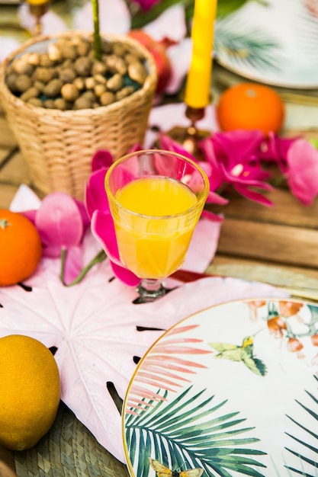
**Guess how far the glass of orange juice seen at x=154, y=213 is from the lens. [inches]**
22.4 inches from the camera.

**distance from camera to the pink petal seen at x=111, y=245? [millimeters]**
Depth: 593 millimeters.

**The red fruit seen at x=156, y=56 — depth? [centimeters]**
It's about 79.6 centimeters away.

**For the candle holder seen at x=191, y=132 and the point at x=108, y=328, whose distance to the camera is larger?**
The farther one is the candle holder seen at x=191, y=132.

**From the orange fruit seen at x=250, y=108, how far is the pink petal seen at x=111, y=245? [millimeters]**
Best guess: 238 millimeters.

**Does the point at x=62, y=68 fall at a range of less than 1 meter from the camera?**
yes

